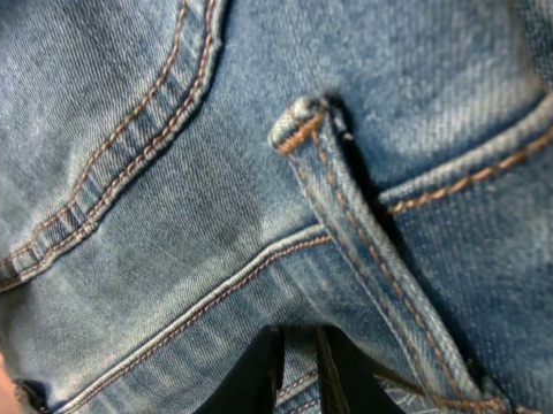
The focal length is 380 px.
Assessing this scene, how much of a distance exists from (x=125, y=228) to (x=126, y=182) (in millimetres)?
15

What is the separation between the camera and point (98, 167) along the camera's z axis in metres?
0.121

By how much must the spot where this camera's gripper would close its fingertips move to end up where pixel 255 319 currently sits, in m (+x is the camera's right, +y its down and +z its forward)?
(-0.012, -0.002, 0.014)

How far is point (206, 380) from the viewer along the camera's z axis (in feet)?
0.416

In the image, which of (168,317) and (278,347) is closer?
(278,347)

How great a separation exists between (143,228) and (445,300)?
8.9 cm

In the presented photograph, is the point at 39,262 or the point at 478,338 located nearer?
the point at 478,338

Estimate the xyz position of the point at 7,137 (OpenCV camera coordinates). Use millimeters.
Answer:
(-90, -23, 130)

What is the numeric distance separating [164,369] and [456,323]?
0.100 m

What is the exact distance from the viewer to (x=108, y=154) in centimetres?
11.8

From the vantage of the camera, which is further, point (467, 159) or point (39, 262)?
point (39, 262)

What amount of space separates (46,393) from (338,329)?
0.148m

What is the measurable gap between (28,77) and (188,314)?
0.089 meters

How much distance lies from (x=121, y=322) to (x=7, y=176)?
6.5cm

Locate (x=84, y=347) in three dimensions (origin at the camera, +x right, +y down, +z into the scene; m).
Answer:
(-0.073, 0.054, 0.147)

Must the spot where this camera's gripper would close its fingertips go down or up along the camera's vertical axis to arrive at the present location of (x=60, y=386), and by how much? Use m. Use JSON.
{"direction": "down", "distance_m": 0.041}

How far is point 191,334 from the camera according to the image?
12.3 cm

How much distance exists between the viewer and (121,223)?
0.124 metres

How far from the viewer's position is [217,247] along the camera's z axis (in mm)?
110

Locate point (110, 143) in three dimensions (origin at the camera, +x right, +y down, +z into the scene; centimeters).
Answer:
(-5.0, -1.9, 11.7)

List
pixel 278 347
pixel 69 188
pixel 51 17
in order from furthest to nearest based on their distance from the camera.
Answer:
pixel 69 188 > pixel 51 17 > pixel 278 347

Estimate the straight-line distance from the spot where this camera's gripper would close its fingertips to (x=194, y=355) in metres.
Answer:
0.047

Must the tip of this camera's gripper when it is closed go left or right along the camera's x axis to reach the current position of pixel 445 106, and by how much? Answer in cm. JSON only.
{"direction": "right", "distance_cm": 2.5}

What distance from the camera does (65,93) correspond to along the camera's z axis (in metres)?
0.117

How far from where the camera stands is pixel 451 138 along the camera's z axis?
0.069 m

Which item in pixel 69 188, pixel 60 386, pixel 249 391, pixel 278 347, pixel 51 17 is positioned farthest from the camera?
pixel 60 386

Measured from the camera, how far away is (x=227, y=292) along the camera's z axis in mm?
112
